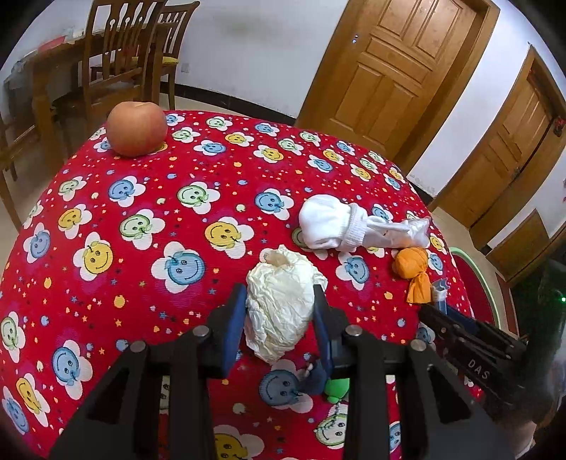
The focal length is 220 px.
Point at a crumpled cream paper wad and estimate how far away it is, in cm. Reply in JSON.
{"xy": [279, 304], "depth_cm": 10.4}
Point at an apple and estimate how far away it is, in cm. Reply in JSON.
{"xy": [137, 129], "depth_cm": 17.1}
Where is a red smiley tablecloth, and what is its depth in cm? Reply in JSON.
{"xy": [142, 212], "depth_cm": 15.6}
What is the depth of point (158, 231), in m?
0.151
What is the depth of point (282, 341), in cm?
10.0
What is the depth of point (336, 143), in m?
0.352
